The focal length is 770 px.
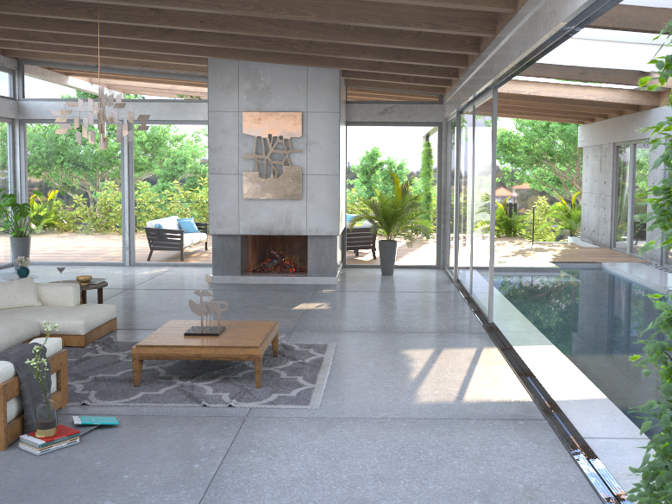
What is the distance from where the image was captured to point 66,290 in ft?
27.5

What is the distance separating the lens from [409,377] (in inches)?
259

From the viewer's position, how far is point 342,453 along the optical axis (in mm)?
4827

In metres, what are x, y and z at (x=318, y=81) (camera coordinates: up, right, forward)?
(2.63, -0.26, 11.74)

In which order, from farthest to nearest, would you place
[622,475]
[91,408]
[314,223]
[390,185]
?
[390,185], [314,223], [91,408], [622,475]

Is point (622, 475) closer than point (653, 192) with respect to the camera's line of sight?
No

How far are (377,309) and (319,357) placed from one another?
2695mm

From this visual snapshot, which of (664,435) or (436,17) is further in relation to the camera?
(436,17)

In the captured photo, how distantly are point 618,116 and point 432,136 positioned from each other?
571 cm

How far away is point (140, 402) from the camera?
588cm

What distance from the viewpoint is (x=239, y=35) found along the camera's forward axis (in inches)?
393

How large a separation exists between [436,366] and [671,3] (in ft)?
14.4

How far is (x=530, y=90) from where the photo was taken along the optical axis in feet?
48.9

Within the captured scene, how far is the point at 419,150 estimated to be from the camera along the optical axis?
546 inches

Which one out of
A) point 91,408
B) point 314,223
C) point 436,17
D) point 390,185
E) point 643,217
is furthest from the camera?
point 390,185

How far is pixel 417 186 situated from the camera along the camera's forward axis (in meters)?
14.0

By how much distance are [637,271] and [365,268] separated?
493 cm

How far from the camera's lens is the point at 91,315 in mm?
7954

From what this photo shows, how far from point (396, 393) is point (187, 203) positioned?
894 centimetres

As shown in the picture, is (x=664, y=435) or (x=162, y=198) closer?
(x=664, y=435)

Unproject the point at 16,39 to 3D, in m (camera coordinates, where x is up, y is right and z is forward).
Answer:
(3.11, -4.66, 11.32)

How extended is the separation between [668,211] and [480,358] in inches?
181

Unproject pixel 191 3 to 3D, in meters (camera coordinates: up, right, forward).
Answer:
(2.48, -1.44, 7.65)
